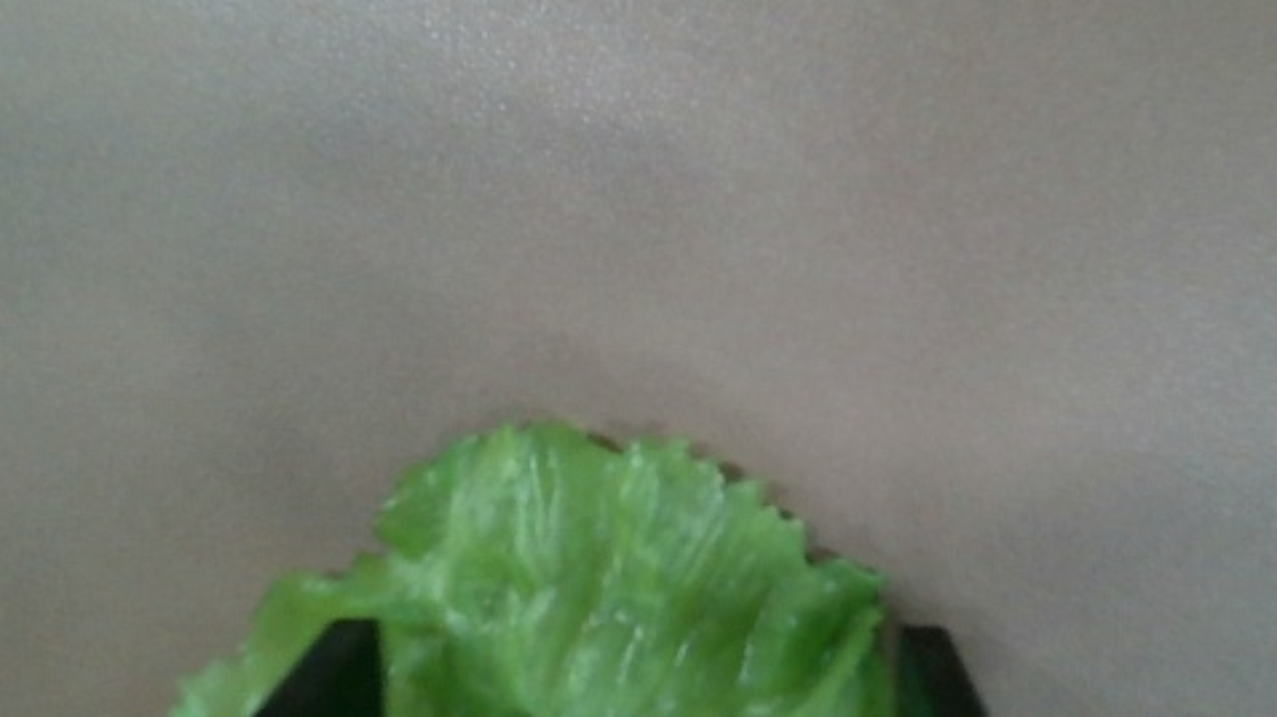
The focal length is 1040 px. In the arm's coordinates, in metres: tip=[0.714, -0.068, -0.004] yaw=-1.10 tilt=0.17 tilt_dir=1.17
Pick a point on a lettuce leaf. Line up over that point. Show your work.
Lettuce leaf: at (603, 552)
Going straight down, the gripper lands at: (645, 662)
Error right in the image ≈ -0.004 m
Error up in the image ≈ 0.020 m
Image right, in the arm's axes = (cos(yaw), sin(yaw)) = (cos(-1.10), sin(-1.10)) = (0.454, -0.891)
Image up, in the arm's axes = (-sin(yaw), cos(yaw)) = (0.891, 0.454)
Move = error right · image right + error up · image up = -0.004 · (0.454, -0.891) + 0.020 · (0.891, 0.454) = (0.016, 0.013) m
Target = tip + move = (0.714, -0.068) + (0.016, 0.013) = (0.730, -0.055) m
Distance to move = √(0.016² + 0.013²) = 0.021 m
Already lined up (within 0.02 m)? 0.021 ≥ 0.02, so no
